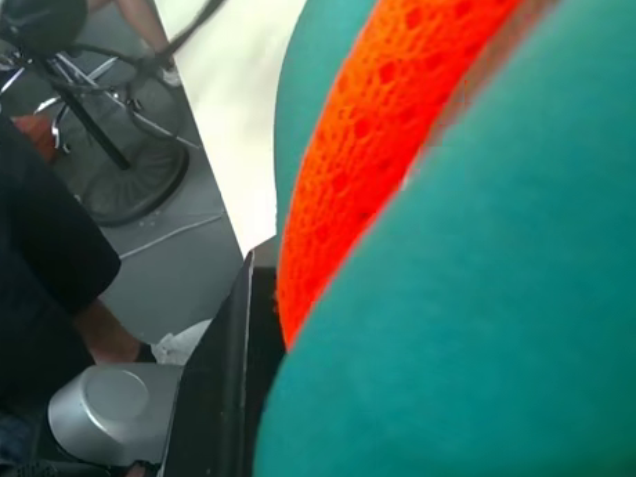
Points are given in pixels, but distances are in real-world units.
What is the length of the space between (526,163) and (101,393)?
0.446 meters

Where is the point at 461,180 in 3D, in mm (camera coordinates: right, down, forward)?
(15, -6, 57)

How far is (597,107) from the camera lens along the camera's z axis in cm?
5.2

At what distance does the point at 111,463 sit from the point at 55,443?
0.051 metres

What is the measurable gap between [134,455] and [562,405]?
429mm

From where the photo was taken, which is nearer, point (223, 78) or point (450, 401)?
point (450, 401)

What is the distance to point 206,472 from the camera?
6.2 centimetres

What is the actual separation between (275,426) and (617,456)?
0.035 m

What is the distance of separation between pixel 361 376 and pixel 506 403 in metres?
0.014

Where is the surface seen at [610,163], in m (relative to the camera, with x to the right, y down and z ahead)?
(0.027, -0.007, 0.052)

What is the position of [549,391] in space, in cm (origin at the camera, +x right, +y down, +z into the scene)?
(2.2, 1.5, 5.5)

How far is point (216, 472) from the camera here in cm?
6.1

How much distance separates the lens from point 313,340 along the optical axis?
0.203ft

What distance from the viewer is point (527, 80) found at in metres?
0.055

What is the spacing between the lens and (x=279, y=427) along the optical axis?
61mm

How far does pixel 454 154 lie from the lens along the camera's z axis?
0.189 feet

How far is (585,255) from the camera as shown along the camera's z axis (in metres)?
0.054

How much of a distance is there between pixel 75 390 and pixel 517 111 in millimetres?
452

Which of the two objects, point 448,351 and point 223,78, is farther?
point 223,78

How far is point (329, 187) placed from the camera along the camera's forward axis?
0.065m

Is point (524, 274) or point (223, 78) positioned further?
point (223, 78)
